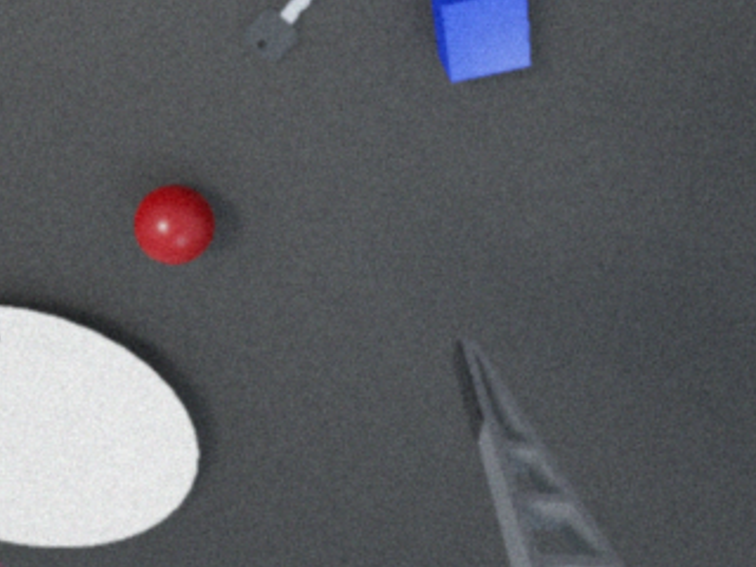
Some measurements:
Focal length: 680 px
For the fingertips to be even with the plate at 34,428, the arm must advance 21.2 cm.
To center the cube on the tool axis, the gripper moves 8.5 cm to the right and 1.1 cm up.
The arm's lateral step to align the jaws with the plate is 15.9 cm to the left.
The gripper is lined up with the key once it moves 0.4 cm to the right and 0.3 cm up.
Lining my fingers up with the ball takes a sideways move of 4.5 cm to the left.
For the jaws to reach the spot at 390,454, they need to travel 7.7 cm to the right, 28.8 cm down and 21.4 cm forward.
